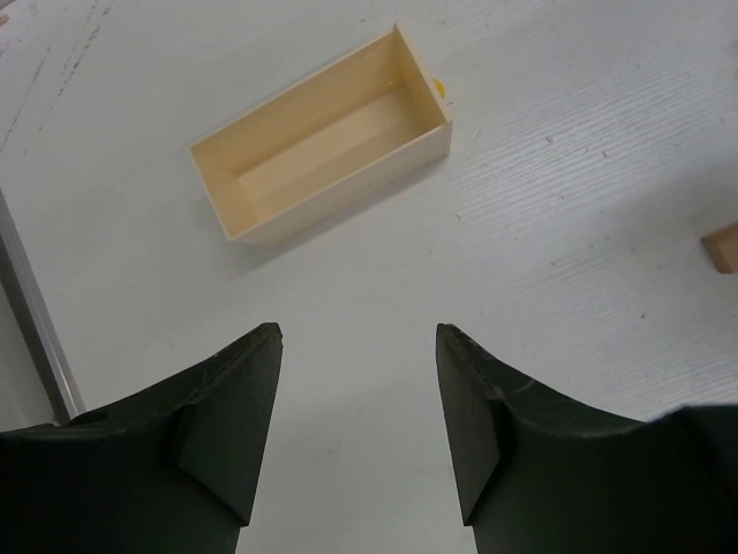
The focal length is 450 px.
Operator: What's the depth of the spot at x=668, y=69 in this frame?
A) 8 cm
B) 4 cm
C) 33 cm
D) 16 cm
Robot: C
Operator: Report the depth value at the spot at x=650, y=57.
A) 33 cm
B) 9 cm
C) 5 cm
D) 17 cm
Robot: A
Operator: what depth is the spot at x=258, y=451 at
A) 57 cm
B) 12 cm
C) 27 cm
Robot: B
